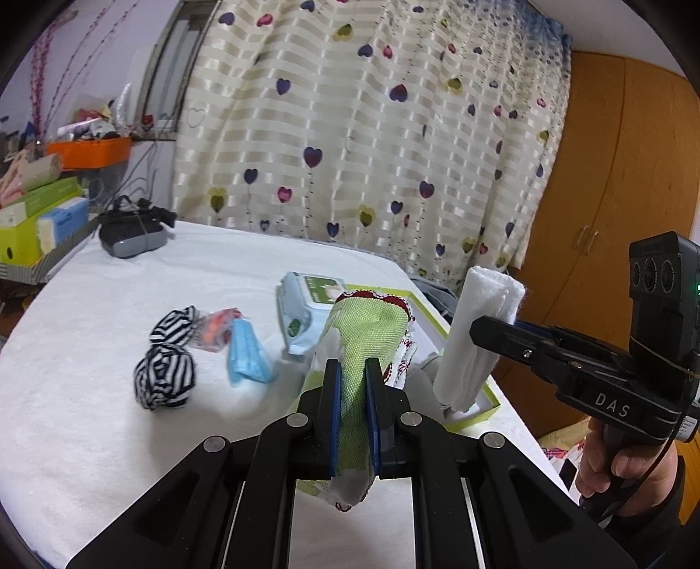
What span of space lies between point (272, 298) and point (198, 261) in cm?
16.6

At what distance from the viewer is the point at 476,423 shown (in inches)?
11.99

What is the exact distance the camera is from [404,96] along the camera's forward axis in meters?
0.632

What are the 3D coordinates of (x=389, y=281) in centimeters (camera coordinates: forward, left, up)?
(60.6, -8.9, 3.4)

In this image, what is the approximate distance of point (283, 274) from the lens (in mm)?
485

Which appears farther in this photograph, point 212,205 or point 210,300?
point 212,205

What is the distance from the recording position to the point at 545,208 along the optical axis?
2.805 ft

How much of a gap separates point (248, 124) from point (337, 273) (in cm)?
47.1

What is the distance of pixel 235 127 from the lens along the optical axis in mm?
561

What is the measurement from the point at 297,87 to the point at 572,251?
1085 mm

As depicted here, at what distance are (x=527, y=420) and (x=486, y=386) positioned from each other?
83.7 centimetres

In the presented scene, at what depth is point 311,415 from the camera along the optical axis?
3.25 inches

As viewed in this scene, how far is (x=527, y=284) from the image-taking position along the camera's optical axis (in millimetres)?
946

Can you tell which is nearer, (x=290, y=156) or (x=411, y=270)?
(x=290, y=156)

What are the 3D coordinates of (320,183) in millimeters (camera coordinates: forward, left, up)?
(752, 86, 337)

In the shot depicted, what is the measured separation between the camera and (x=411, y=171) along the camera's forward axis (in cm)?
78.6

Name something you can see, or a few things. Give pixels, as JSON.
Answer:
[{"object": "white-covered table", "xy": [88, 416]}]

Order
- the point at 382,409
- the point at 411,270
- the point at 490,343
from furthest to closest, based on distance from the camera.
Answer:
1. the point at 411,270
2. the point at 490,343
3. the point at 382,409
